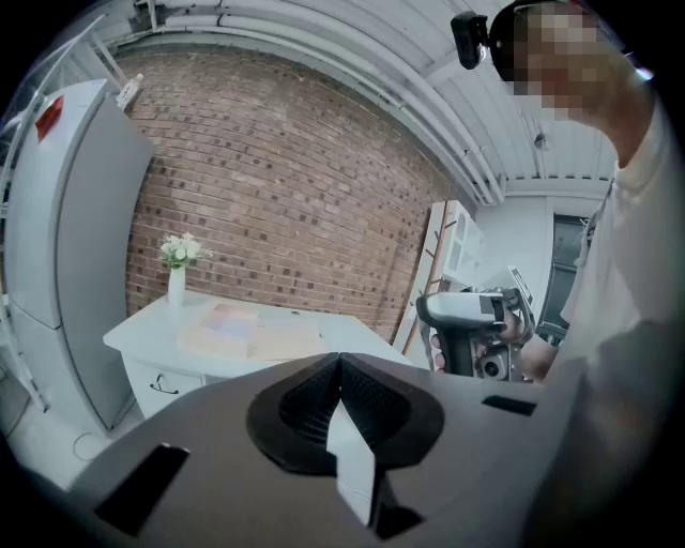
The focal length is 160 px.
Query: How far away does point (383, 219) sit from the point where this was shot?
Result: about 1.250 metres
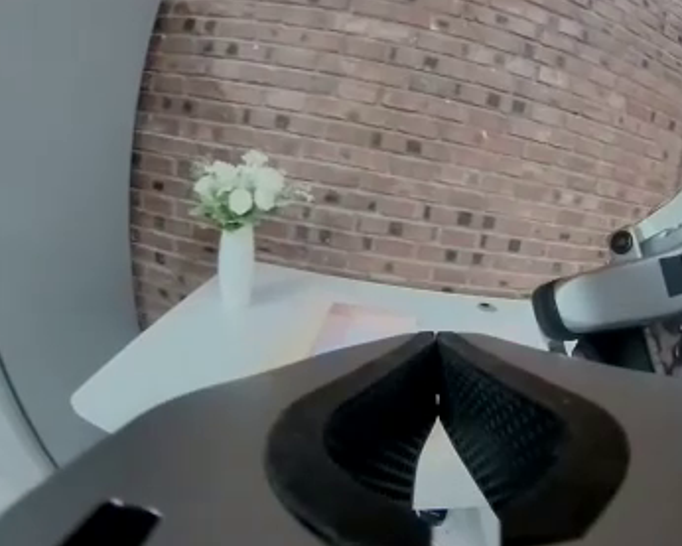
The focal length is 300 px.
Query: How far away does point (251, 263) sit from the point where this was shot?
Result: about 0.670 metres
